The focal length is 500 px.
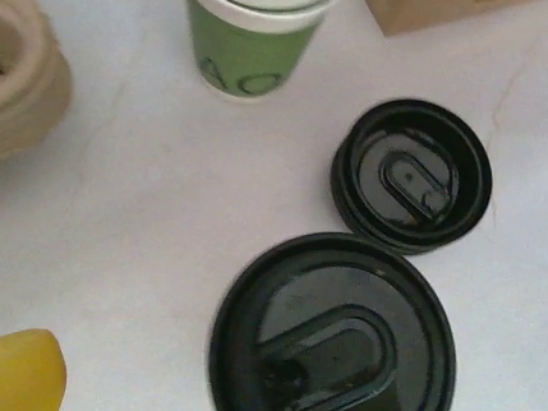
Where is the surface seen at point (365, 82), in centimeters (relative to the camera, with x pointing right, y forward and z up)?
(6.5, 34.9, 8.8)

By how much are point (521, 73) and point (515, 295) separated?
0.175 m

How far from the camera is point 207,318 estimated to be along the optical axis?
0.944 ft

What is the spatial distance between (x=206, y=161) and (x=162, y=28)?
0.329 ft

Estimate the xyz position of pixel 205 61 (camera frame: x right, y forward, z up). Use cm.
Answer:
(-4.1, 29.3, 8.5)

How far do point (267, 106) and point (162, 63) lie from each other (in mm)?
74

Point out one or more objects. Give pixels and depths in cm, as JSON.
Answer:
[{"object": "loose black lid", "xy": [411, 175], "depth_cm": 29.8}]

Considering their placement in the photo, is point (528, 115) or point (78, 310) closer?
point (78, 310)

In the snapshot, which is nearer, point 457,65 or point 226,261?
point 226,261

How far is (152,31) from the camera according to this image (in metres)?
0.334

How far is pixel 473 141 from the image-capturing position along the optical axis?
289mm

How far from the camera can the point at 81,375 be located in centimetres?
27.0

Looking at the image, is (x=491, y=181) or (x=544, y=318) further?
(x=544, y=318)

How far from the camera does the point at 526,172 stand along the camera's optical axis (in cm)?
35.0

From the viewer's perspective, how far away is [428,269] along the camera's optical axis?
12.44 inches

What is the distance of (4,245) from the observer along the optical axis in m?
0.282

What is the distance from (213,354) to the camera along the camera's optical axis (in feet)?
0.584

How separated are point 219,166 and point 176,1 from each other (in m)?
0.126
